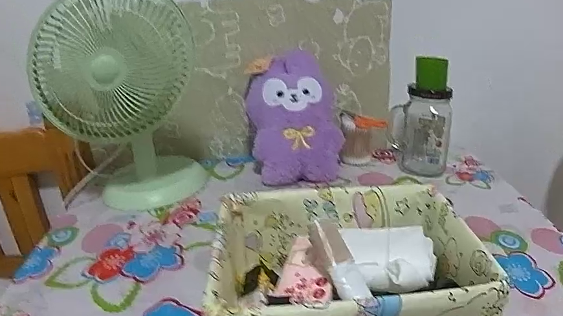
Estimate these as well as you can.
### Set the gripper width for the purple plush toy: how wide is it (cm)? A rough figure will do.
It measures about 12 cm.

### In the actual world, the green fan seen at (110, 59) is how far from the purple plush toy seen at (298, 143) (cm)? A rough figure will do.
They're about 29 cm apart.

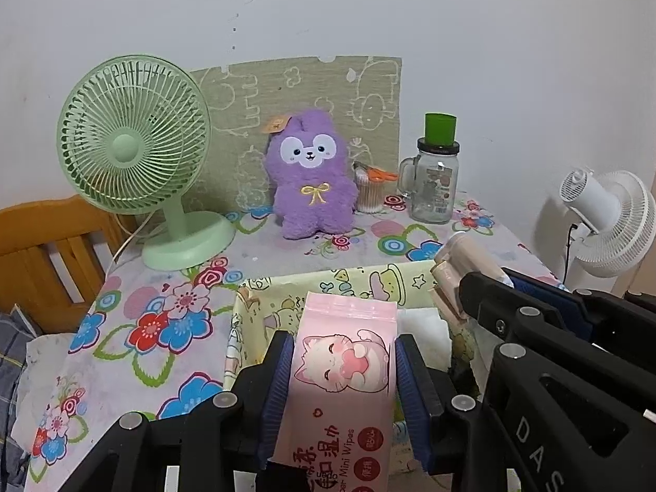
### Set the gripper width for the purple plush: how wide is it (cm)? A rough figure will do.
It measures about 12 cm.

### In the actual world, the green table fan seen at (133, 131) is how far from the green lid seen at (440, 127) (cm)? A rough figure will do.
They're about 43 cm apart.

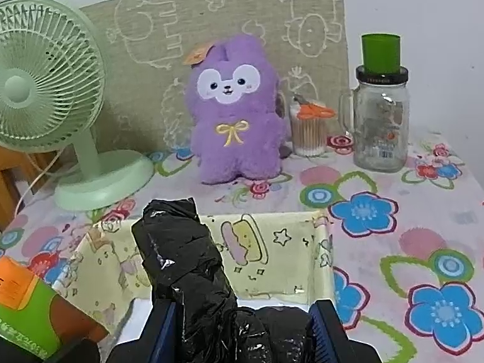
### In the actual world, the green desk fan seen at (31, 72) is how far from the green lid seen at (380, 50) (cm)? A rough figure will do.
They're about 43 cm apart.

